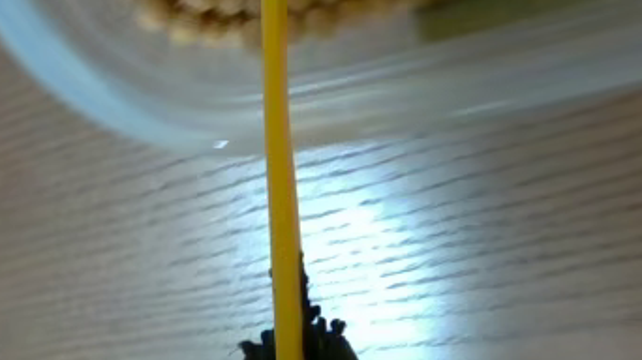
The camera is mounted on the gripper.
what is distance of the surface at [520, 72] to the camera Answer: 0.094 meters
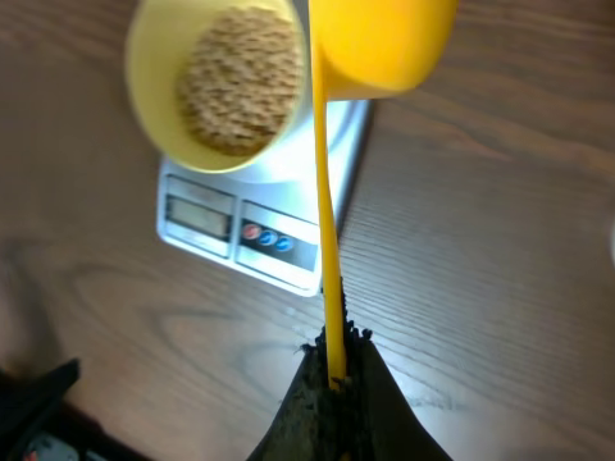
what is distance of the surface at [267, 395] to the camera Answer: 0.370 meters
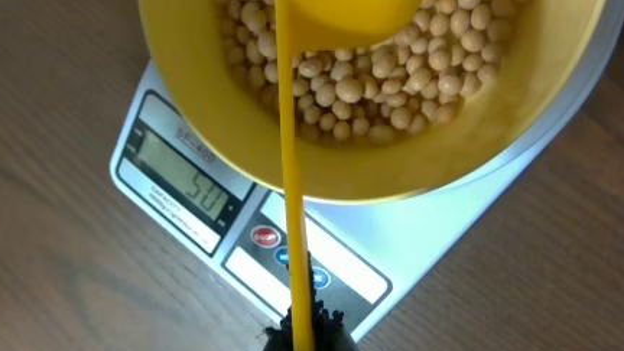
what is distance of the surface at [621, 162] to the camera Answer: 0.179 meters
